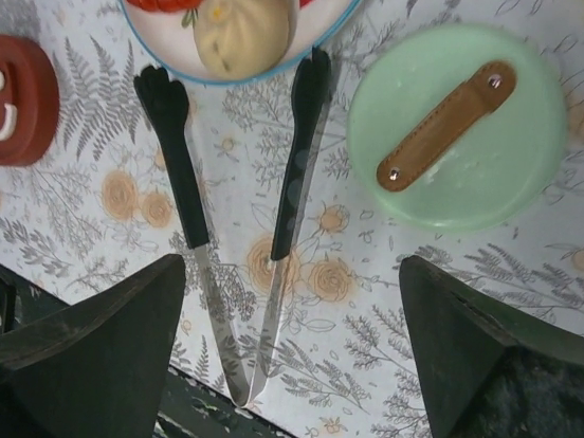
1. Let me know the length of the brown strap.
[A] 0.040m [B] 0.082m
[B]
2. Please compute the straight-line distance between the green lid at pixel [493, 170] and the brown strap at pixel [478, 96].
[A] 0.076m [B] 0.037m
[B]
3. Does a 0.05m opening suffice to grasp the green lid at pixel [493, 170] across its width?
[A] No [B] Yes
[A]
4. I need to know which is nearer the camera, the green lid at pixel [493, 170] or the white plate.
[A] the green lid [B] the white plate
[A]
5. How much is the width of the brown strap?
0.018m
